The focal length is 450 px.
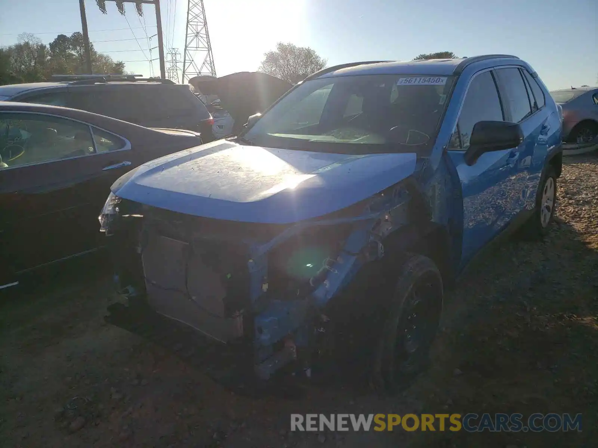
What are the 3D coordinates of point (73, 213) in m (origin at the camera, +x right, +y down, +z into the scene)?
(-1.86, -0.08, 3.71)

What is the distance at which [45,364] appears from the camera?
297cm

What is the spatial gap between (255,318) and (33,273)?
238cm

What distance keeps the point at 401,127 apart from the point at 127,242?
191cm

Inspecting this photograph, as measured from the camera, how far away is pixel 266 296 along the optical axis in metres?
2.08

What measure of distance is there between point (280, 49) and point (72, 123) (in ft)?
171

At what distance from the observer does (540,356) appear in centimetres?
294

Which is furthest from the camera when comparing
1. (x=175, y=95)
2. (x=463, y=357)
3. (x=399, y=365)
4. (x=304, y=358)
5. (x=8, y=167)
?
(x=175, y=95)

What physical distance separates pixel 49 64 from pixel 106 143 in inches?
1636

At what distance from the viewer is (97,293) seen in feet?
12.9

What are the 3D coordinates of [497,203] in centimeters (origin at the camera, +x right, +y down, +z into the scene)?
(152, -16, 346)

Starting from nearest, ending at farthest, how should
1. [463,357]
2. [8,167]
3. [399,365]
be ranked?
[399,365], [463,357], [8,167]

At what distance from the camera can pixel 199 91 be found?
50.7ft

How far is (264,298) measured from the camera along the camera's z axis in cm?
207

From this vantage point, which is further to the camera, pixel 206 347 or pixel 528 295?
pixel 528 295

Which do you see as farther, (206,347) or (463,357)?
(463,357)

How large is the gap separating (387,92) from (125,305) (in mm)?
2377

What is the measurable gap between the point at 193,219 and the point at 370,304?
100 cm

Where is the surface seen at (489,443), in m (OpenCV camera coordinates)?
(0.97, 1.12, 2.31)

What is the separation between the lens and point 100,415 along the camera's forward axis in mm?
2520

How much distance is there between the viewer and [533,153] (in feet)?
13.1

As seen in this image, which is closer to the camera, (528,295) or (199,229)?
(199,229)

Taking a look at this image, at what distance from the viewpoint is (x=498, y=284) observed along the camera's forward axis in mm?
3992
